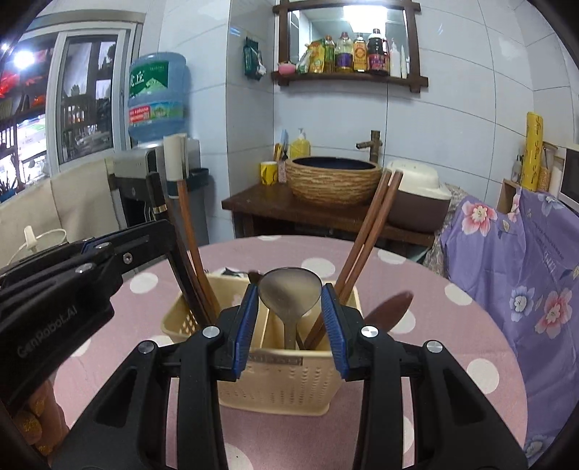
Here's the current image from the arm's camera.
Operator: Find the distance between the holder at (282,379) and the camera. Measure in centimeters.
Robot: Roughly 14 centimeters.
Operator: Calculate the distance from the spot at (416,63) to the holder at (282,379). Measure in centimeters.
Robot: Looks like 118 centimeters.
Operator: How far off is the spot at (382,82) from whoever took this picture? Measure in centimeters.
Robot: Around 80 centimeters.
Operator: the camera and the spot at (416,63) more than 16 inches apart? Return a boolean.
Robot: True
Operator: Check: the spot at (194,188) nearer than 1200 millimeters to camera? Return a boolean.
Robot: True
